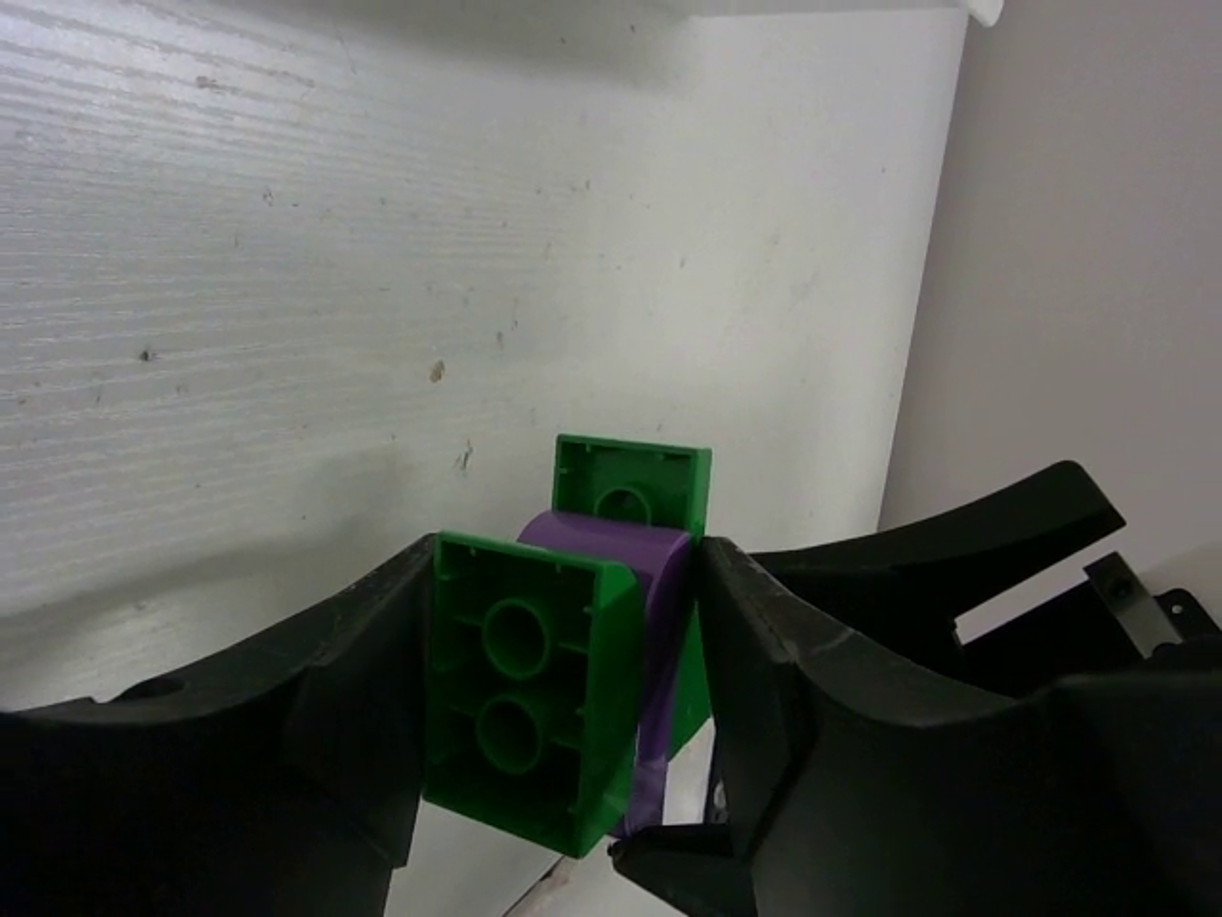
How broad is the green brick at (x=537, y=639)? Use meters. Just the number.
0.035

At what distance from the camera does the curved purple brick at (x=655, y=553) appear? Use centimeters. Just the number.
13.3

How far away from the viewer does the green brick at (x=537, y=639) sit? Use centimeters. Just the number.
12.7

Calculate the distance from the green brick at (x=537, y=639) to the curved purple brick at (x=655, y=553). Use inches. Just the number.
1.0

